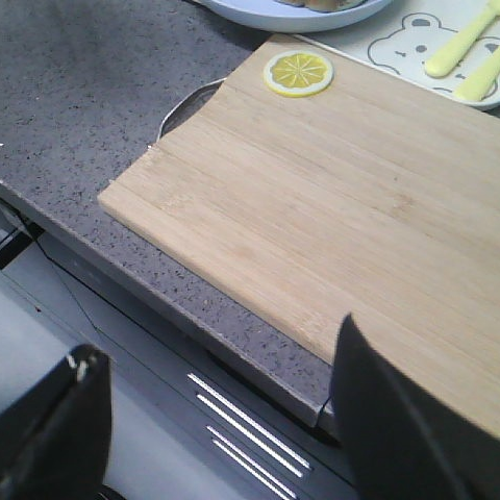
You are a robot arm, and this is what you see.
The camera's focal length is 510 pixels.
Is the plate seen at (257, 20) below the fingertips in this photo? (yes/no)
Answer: No.
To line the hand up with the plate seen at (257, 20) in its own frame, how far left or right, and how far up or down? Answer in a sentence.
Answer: The in-plane displacement from the gripper axis to the plate seen at (257, 20) amounts to 1.5 inches to the right and 3.6 inches up.
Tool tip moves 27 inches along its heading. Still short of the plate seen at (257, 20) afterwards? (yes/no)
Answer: No
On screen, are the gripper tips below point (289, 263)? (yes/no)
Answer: Yes.
